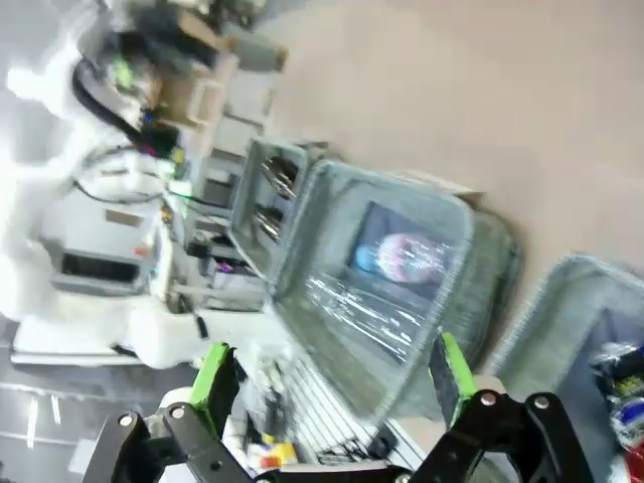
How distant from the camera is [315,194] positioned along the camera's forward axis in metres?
0.527

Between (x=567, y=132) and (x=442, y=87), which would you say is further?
(x=442, y=87)

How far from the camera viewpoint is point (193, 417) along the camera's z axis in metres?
0.100

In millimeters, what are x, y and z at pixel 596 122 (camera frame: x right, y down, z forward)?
(257, -118, 260)

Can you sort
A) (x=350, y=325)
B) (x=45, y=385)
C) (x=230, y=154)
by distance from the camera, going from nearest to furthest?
(x=350, y=325)
(x=230, y=154)
(x=45, y=385)

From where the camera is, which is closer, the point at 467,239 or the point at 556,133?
the point at 467,239

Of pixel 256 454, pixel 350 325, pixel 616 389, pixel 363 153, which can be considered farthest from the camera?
pixel 256 454

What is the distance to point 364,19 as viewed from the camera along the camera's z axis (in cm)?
60.0

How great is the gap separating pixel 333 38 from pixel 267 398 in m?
0.900

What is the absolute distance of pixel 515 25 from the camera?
33.6cm

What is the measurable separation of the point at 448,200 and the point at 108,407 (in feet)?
13.385

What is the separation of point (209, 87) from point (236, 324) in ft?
6.711

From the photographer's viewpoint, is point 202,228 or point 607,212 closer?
point 607,212

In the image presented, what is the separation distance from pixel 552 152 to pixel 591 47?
0.416 ft

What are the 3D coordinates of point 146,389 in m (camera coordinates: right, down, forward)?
(-1.976, 1.592, 3.556)

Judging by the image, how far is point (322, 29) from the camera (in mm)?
736

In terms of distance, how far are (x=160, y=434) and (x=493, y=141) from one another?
1.308 feet

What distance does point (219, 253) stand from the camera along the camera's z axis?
235.5 cm

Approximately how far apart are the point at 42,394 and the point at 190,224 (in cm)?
268.0

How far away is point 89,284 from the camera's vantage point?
14.594 feet

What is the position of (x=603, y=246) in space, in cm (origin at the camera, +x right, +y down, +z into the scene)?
(24.3, -0.2, 25.1)

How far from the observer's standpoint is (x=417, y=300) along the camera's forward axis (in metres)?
0.422

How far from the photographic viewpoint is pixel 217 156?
8.413 feet
